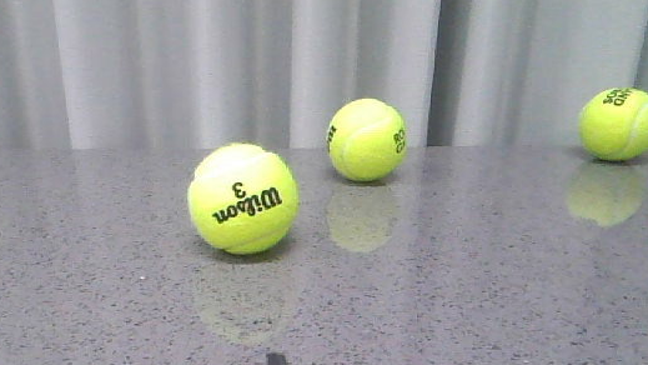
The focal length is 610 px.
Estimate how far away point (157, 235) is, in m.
0.43
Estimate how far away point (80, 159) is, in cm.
63.1
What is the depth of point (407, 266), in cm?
37.1
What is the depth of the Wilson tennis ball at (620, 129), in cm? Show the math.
Real span ≈ 6.3 cm
Opposite edges: (620, 89), (620, 160)
Span in pixels = 160 - 89 = 71 px
Distance = focal length * real span / span in pixels = 610 * 6.3 / 71 = 54.1 cm
